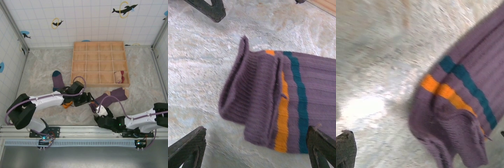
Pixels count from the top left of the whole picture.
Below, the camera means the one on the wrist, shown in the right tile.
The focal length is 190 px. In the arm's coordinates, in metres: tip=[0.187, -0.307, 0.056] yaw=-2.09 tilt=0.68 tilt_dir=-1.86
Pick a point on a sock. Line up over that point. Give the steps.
Sock: pixel (490, 74)
Spot straight below the gripper: (399, 104)
Offset right in the image ~ 0.081 m
Offset up in the image ~ 0.007 m
Image right, in the arm's axes = (cos(yaw), sin(yaw)) = (cos(-2.09), sin(-2.09)) = (-0.496, -0.868)
Image up, in the arm's axes = (-sin(yaw), cos(yaw)) = (0.868, -0.496)
Move = offset right * image right + offset up * image up = 0.081 * (-0.496, -0.868) + 0.007 * (0.868, -0.496) = (-0.034, -0.074) m
Target = tip + move = (0.187, -0.307) + (-0.034, -0.074) = (0.153, -0.381) m
Length of the move = sqrt((-0.034)**2 + (-0.074)**2) = 0.081 m
Lined up before the move (within 0.02 m)? 0.081 >= 0.02, so no
